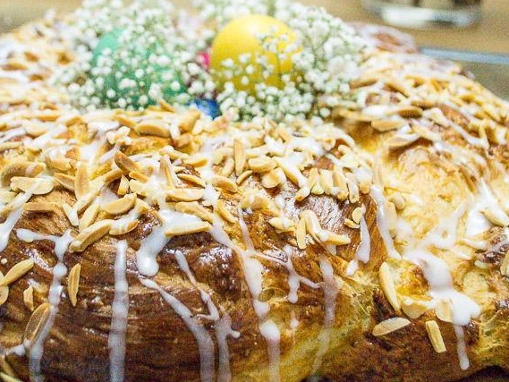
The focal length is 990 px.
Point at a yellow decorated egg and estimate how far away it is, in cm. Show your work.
Pixel: (252, 52)
Endpoints: (210, 63), (293, 42)
Size in pixels = √((293 - 210)² + (63 - 42)²) = 86 px
True size ≈ 4.2 cm
Depth = focal length · true size / size in pixels = 990 · 4.2 / 86 = 48.3 cm
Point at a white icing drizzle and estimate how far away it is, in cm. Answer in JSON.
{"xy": [220, 338], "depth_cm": 37.6}
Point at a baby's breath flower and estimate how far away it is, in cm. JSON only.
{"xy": [309, 48], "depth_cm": 49.2}
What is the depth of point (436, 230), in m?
0.419
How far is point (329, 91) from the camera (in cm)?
49.0
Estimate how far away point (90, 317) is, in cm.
37.3
